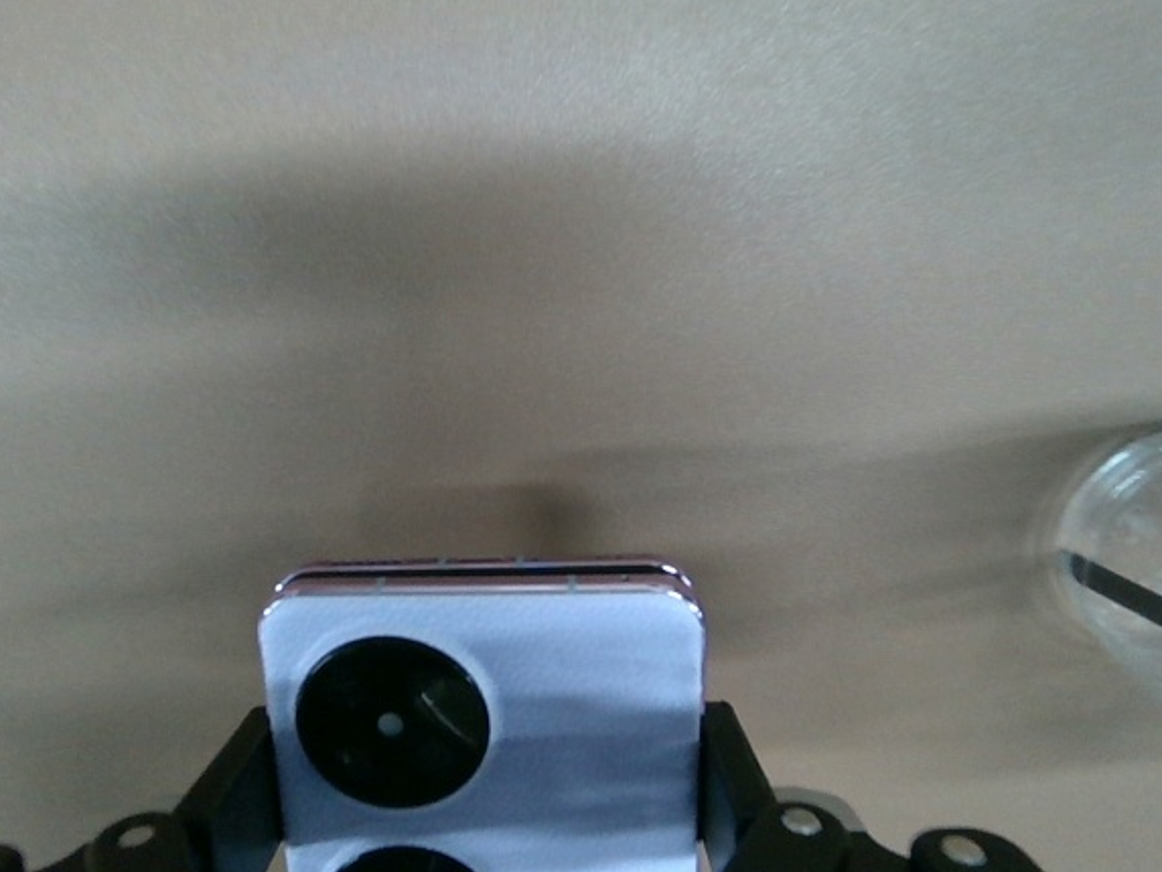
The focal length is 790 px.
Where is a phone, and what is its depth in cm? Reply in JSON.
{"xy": [487, 720], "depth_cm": 12.8}
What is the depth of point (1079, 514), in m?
0.188
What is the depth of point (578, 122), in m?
0.164
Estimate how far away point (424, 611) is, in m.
0.126
